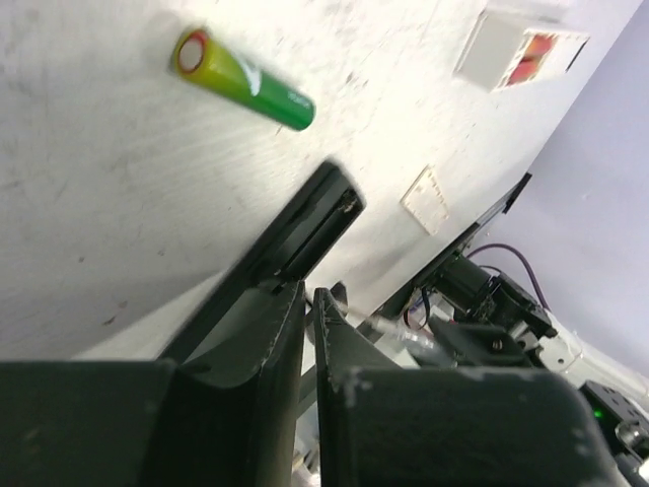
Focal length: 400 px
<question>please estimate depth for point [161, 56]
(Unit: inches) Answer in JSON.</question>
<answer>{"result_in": 3.1}</answer>
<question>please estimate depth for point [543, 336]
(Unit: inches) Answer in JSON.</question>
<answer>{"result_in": 18.4}</answer>
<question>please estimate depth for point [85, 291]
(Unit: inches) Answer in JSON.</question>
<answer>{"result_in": 4.0}</answer>
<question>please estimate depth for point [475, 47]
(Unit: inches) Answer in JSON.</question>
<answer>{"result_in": 7.2}</answer>
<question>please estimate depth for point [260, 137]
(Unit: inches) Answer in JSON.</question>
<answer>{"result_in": 4.6}</answer>
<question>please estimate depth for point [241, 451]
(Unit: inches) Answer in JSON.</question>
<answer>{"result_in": 2.4}</answer>
